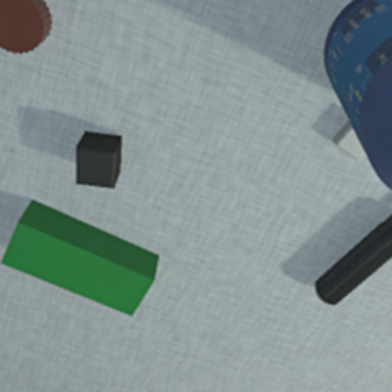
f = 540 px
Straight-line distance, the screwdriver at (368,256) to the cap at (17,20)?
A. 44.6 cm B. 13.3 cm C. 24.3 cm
C.
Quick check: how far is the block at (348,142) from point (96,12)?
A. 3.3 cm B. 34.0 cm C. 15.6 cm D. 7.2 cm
C.
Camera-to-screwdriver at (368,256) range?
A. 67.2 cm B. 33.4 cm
B.
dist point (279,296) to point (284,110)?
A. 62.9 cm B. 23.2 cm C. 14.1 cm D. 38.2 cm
C.
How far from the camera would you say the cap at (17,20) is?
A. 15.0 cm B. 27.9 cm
B.
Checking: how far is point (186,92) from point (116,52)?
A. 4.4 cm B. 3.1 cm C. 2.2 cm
A.
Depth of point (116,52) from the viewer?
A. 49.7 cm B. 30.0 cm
B.
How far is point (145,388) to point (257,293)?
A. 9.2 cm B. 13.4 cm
B.
